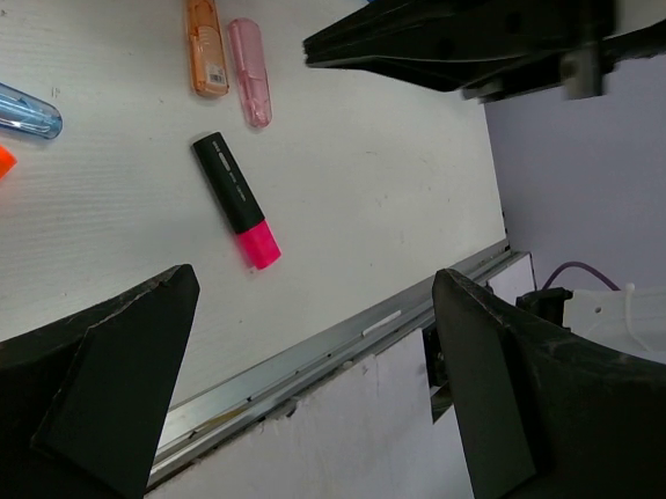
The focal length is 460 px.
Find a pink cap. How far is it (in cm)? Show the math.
Position in the image: (249, 56)
Endpoints: (241, 17), (261, 128)
Span in pixels = sqrt((261 - 241)^2 + (128 - 17)^2) = 113 px
Actual span: about 8.7 cm
Distance from the camera = focal length * actual span / span in pixels = 460 * 8.7 / 113 = 35.4 cm
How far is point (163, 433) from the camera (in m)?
0.294
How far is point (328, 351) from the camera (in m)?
0.417
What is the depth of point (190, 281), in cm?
14.6
